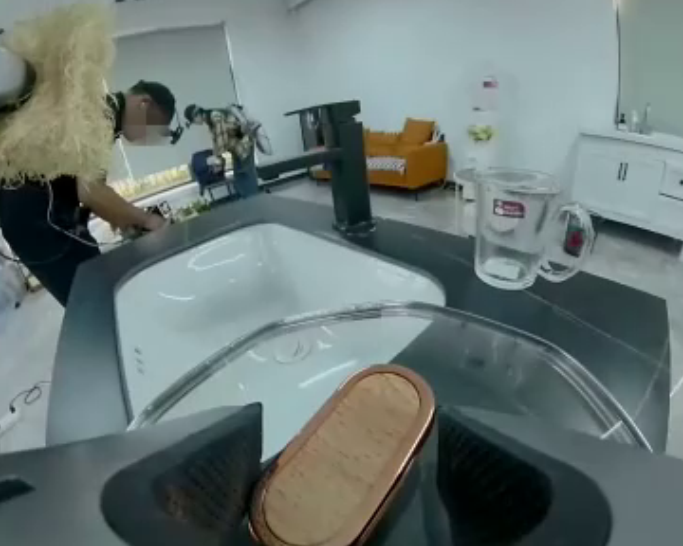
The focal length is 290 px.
- point (380, 309) z distance from camera: 0.24 m
- distance from camera to point (380, 192): 3.16 m
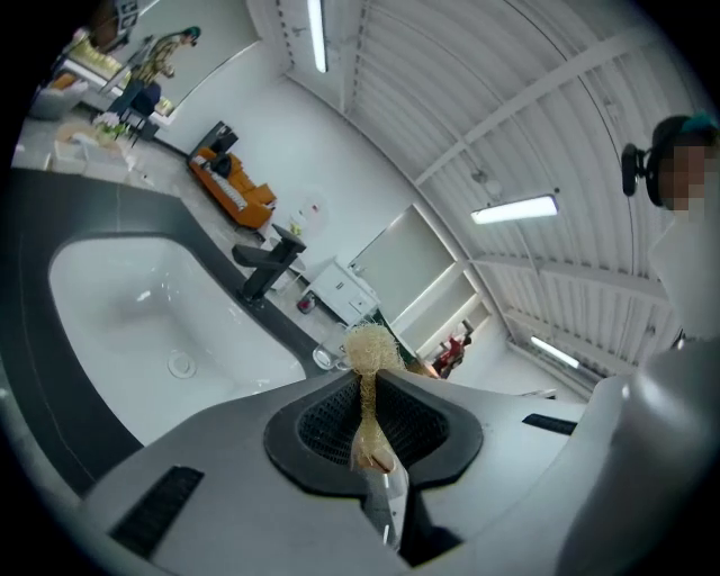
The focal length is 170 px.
- point (272, 317) z distance from camera: 0.38 m
- distance from camera to point (405, 135): 2.10 m
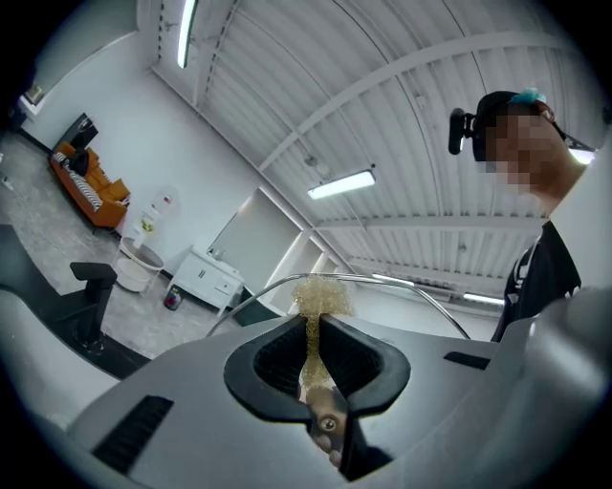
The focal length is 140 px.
- point (337, 117) z distance from camera: 1.37 m
- distance from camera to point (412, 259): 2.90 m
